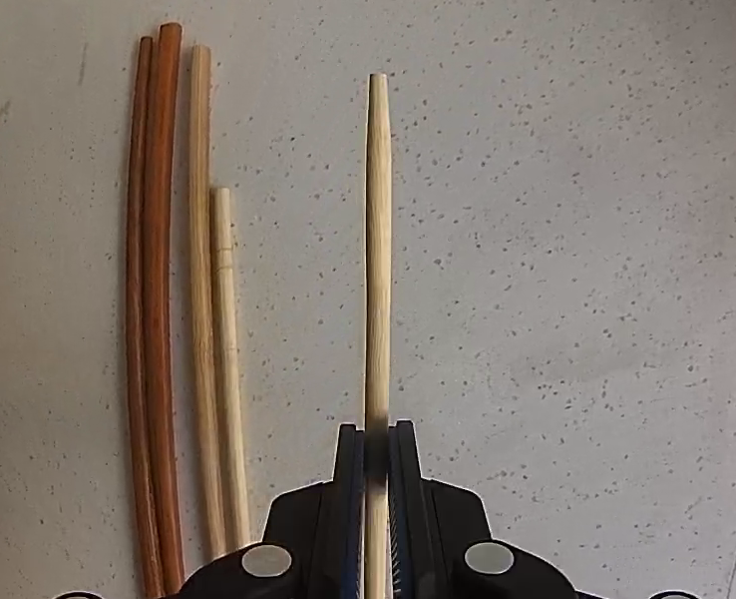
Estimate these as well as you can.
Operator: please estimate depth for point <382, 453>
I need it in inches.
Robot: 5
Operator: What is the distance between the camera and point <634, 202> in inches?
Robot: 7
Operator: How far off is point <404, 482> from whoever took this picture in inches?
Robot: 4
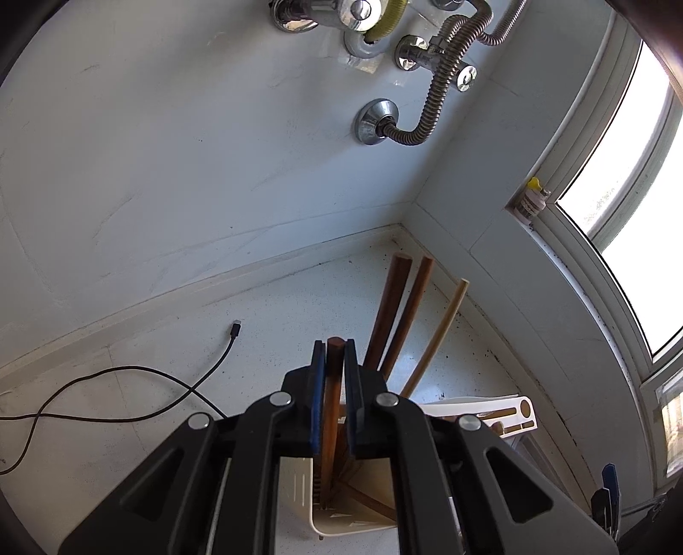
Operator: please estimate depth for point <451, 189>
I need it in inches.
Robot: 17
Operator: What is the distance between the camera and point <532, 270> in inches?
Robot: 14
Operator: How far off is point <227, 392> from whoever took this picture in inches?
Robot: 10
